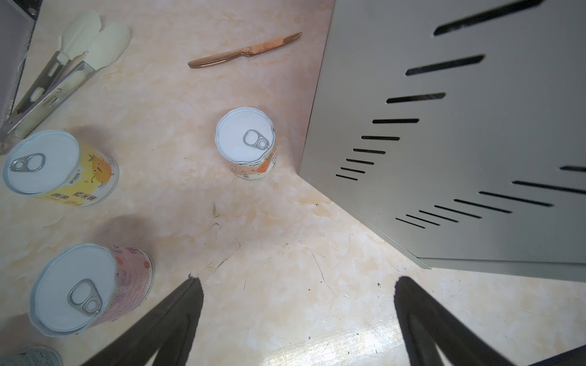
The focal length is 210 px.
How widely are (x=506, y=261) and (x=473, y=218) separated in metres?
0.050

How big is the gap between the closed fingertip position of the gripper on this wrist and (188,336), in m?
0.047

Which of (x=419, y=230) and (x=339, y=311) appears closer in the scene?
(x=419, y=230)

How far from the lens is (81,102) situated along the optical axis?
323 mm

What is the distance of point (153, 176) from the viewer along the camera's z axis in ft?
0.963

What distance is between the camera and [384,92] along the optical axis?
11.5 centimetres

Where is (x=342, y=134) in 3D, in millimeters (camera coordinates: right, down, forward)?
(38, -30, 167)

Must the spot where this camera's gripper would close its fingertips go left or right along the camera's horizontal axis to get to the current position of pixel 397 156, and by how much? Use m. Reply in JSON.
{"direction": "right", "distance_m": 0.073}

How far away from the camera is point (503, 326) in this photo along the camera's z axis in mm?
262

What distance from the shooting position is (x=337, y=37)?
0.352 feet

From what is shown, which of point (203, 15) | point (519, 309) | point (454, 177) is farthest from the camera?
point (203, 15)

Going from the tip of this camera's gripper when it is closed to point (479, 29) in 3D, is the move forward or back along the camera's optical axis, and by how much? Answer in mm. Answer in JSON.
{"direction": "back", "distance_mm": 22}

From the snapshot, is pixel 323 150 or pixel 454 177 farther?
pixel 323 150

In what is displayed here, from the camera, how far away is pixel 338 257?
0.274 m

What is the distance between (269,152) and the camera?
0.258 meters

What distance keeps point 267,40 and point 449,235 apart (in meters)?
0.404

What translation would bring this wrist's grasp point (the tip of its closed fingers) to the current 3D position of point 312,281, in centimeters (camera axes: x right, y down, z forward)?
(2.2, 7.8, 16.9)

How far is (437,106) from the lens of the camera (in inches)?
4.03

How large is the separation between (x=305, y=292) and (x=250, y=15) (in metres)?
0.474

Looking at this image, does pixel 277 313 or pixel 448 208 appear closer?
pixel 448 208

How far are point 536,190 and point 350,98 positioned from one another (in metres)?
0.106

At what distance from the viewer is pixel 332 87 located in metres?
0.136

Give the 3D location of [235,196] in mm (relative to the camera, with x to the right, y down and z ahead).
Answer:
(-86, 30, 292)

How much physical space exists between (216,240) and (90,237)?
0.159m

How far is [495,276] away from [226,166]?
403 mm

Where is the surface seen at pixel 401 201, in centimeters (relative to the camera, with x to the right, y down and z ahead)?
(9.6, 2.3, 18.9)

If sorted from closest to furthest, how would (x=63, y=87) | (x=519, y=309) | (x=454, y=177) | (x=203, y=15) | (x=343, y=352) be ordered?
(x=454, y=177)
(x=343, y=352)
(x=519, y=309)
(x=63, y=87)
(x=203, y=15)
